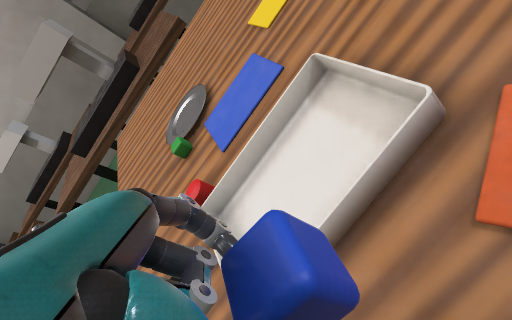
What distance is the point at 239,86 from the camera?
502 mm

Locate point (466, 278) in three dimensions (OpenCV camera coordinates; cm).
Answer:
(12.9, 7.3, 17.8)

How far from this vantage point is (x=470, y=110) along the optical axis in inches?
8.51

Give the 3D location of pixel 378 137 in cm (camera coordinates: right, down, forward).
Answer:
(11.0, -2.0, 26.1)

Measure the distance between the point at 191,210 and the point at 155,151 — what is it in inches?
24.92

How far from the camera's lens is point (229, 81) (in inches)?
21.89

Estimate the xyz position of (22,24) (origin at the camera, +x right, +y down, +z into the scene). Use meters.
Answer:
(-2.806, -1.628, 3.483)

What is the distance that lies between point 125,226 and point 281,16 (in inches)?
20.56

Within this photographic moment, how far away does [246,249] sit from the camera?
0.10 m

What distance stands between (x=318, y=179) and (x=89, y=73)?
4.47m

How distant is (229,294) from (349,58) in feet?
1.02

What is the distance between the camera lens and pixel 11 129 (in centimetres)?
243.6

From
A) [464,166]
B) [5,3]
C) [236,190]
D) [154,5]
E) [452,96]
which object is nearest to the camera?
[464,166]

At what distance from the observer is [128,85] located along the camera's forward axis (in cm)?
155.2

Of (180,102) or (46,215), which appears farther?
(46,215)

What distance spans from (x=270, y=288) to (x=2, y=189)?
18.014 ft

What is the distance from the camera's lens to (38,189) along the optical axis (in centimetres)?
257.7

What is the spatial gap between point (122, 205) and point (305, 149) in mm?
267

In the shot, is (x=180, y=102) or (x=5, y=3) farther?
(x=5, y=3)

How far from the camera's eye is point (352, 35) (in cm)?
34.9

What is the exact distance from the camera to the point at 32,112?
3877 millimetres

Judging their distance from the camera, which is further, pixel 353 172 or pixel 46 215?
pixel 46 215

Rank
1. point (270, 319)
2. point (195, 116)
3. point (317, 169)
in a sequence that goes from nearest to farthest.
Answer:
point (270, 319) → point (317, 169) → point (195, 116)
